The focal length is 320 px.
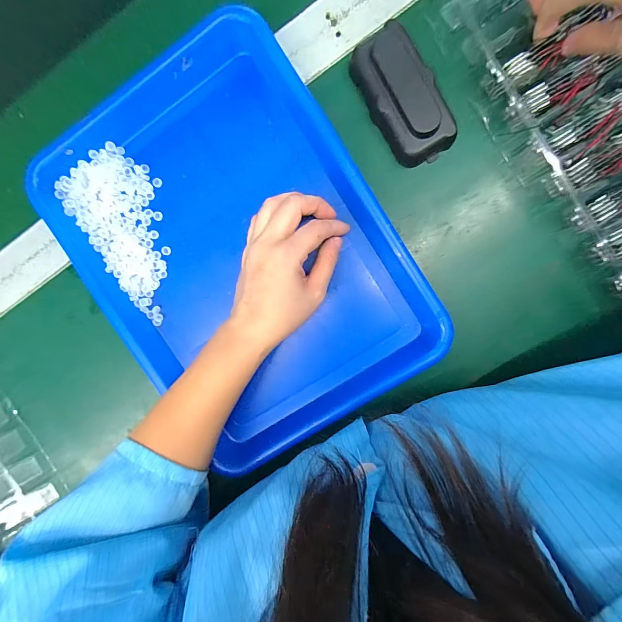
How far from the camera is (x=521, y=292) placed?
28.4cm

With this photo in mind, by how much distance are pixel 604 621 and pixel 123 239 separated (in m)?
0.374

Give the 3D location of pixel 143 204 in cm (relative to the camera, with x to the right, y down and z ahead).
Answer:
(-15.4, -9.7, 29.8)

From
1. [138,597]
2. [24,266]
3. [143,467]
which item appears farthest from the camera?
[24,266]

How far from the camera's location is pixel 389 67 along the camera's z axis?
0.255 meters

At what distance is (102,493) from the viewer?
217mm

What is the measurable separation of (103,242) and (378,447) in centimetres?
29.6

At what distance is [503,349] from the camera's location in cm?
29.0

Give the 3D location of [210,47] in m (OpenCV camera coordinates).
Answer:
(-0.082, -0.215, 0.268)

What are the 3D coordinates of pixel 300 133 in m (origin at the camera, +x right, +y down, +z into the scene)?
(-0.009, -0.153, 0.283)

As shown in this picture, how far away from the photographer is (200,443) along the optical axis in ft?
0.798

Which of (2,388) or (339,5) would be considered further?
(2,388)

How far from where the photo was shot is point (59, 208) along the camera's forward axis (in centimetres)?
29.5

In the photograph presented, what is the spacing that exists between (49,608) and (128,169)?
1.045ft

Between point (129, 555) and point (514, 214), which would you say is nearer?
point (129, 555)

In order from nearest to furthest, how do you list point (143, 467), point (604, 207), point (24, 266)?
point (143, 467) → point (604, 207) → point (24, 266)

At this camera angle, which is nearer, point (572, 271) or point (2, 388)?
point (572, 271)

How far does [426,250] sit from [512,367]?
0.430 ft

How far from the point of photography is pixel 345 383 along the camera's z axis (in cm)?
30.2

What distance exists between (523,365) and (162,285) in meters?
0.338

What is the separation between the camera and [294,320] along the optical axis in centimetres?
25.5

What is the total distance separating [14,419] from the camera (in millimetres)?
330

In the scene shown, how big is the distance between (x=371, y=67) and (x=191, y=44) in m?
0.145
